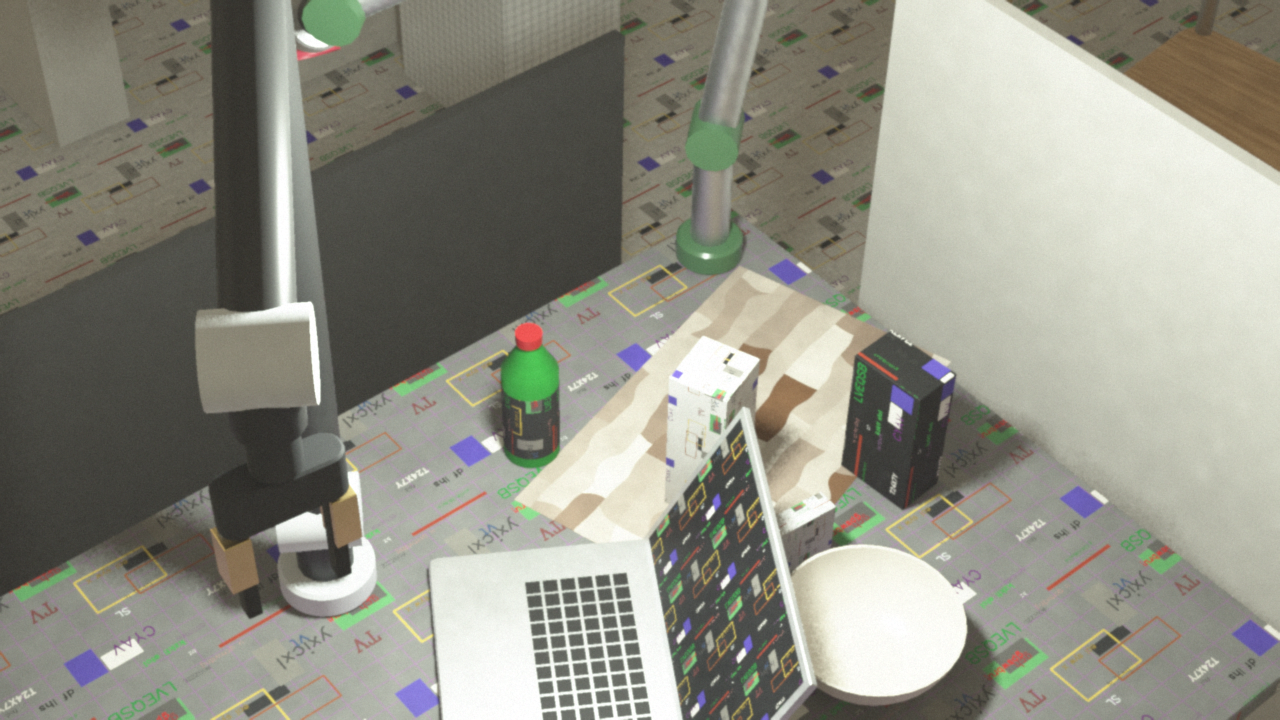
The bowl at column 877, row 623 lies at roughly 222 cm from the camera.
In camera coordinates, the bottle at column 530, row 401 has a depth of 230 cm.
Point column 712, row 663 lies at roughly 208 cm from the camera.
